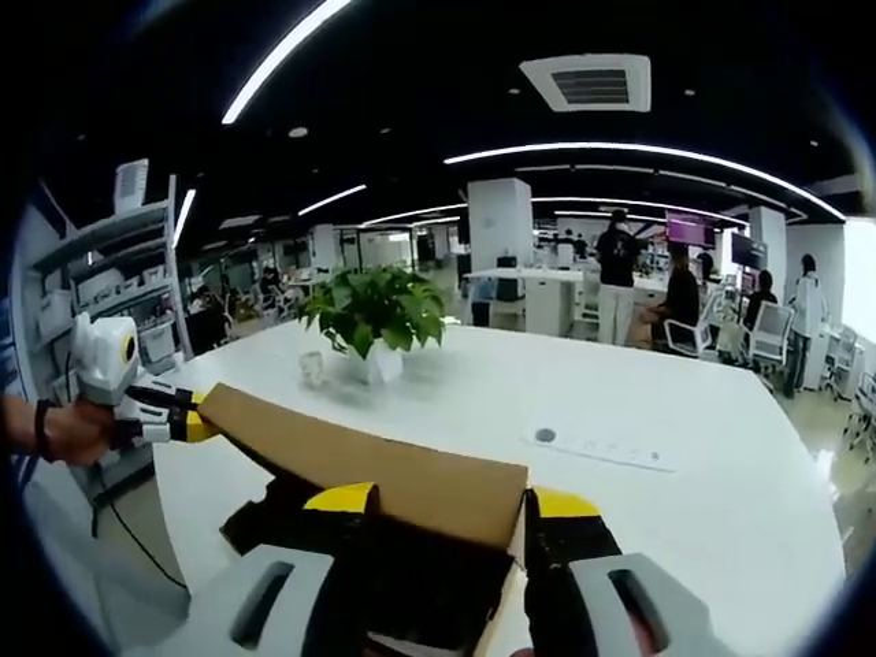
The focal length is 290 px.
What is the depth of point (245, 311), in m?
4.582
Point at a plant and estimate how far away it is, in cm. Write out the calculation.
Position in the image: (390, 304)
Endpoints: (367, 270), (373, 341)
Apparent size = √((373 − 367)² + (341 − 270)²) = 71 px
Actual size ≈ 16.0 cm
Depth = focal length × actual size / apparent size = 290 × 16.0 / 71 = 65.4 cm
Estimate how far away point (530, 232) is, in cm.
519.7
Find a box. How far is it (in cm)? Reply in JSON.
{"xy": [452, 516], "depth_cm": 9.7}
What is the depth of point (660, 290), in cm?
225.8
